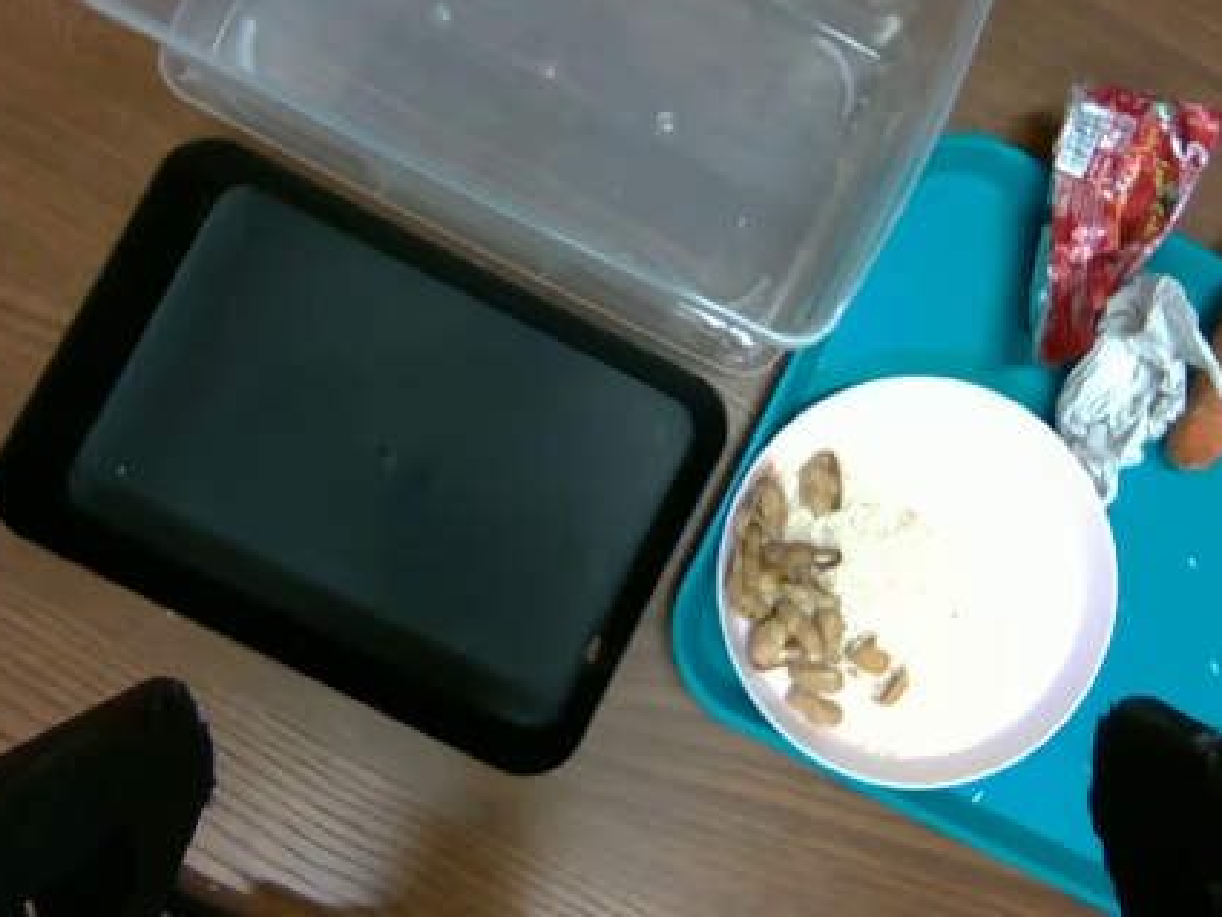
Rotating the image by a full turn, which half holds the red wrapper, left or right? Answer in JSON. Answer: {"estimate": "right"}
To slide the carrot away from the centre of the photo, which side of it should you push on, right or left? Answer in JSON. Answer: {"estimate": "left"}
If objects were handed over in order from the top of the image to the bottom, which of the red wrapper or the carrot would be handed over first? Answer in JSON. Answer: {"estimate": "the red wrapper"}
